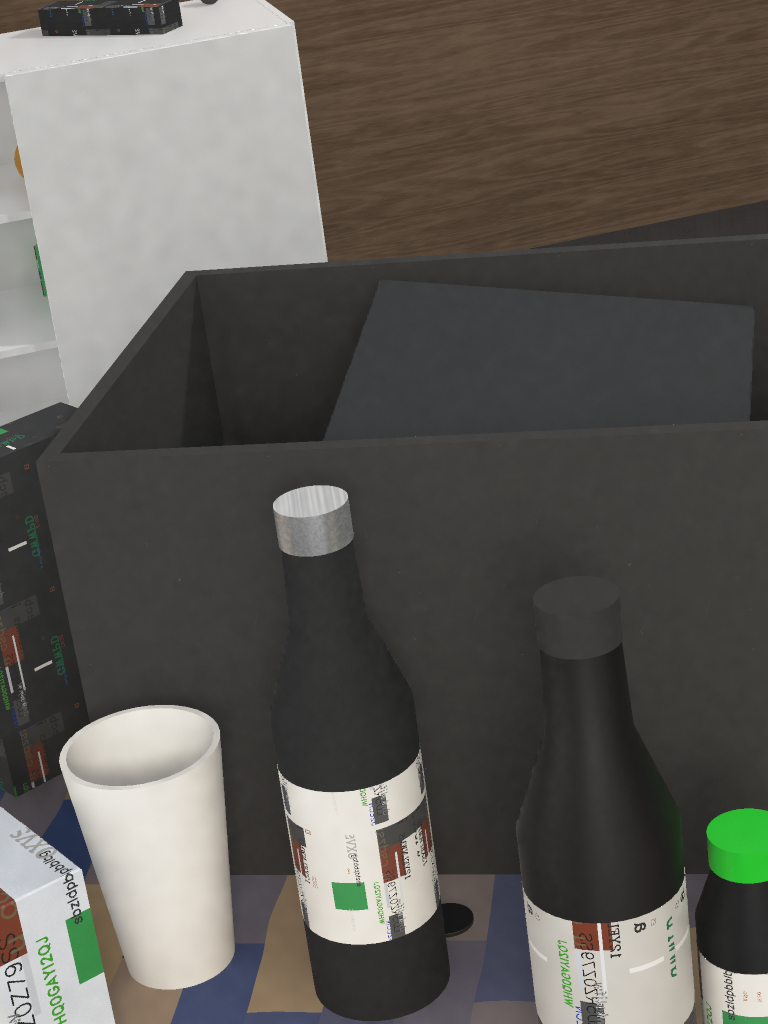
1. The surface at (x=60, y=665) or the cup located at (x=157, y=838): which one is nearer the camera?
The cup located at (x=157, y=838).
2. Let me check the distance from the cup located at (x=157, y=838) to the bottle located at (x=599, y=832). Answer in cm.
Approximately 23.4 centimeters.
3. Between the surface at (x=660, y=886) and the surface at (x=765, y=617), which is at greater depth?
The surface at (x=765, y=617).
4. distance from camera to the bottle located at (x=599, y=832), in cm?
Approximately 74.4 centimeters.
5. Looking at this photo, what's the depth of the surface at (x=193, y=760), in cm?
Approximately 94.9 centimeters.
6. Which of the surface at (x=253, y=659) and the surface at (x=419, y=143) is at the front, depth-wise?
The surface at (x=253, y=659).
